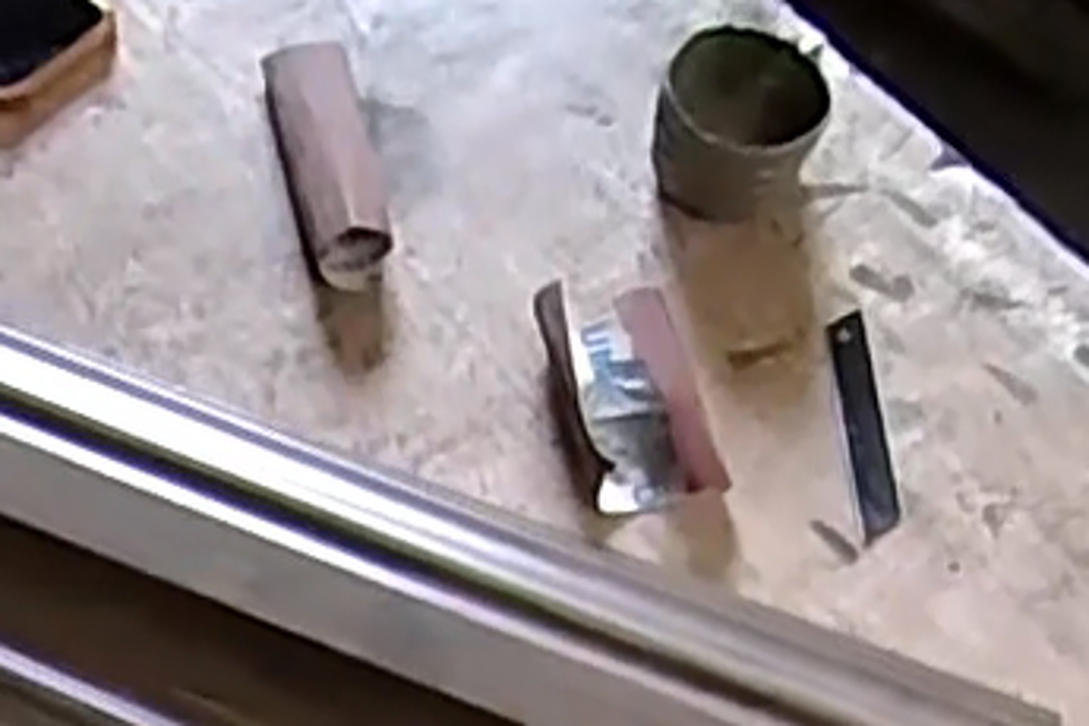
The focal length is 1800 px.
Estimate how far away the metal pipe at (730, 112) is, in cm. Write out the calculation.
Opposite edges: (737, 26), (737, 222)
True size ≈ 8.2 cm
Size in the image = 222 - 26 = 196 px
Depth = focal length · true size / size in the image = 1800 · 8.2 / 196 = 75.3 cm
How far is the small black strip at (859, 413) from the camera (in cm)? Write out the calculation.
Opposite edges: (841, 316), (885, 535)
True size ≈ 8.9 cm
Size in the image = √((885 - 841)² + (535 - 316)²) = 223 px
Depth = focal length · true size / size in the image = 1800 · 8.9 / 223 = 71.8 cm
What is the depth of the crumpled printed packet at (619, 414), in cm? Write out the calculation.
Opposite edges: (554, 280), (633, 517)
True size ≈ 9.7 cm
Size in the image = √((633 - 554)² + (517 - 280)²) = 250 px
Depth = focal length · true size / size in the image = 1800 · 9.7 / 250 = 69.8 cm
